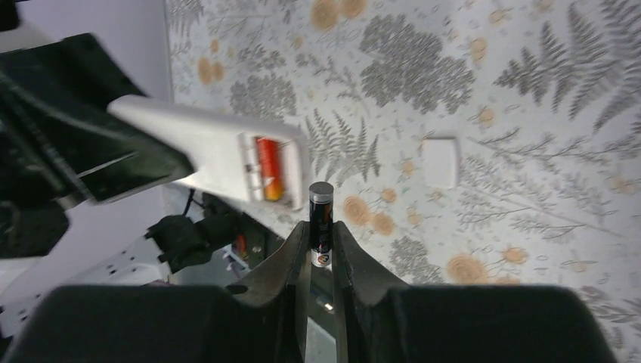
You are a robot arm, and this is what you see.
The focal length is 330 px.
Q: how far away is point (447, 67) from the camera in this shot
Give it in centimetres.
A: 29.9 centimetres.
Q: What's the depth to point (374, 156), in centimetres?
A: 37.9 centimetres.
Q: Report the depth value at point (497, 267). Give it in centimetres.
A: 32.0 centimetres.
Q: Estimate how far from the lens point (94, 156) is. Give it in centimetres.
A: 20.7 centimetres.
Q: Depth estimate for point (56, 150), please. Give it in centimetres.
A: 20.0 centimetres.
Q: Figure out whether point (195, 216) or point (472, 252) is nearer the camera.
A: Point (472, 252).
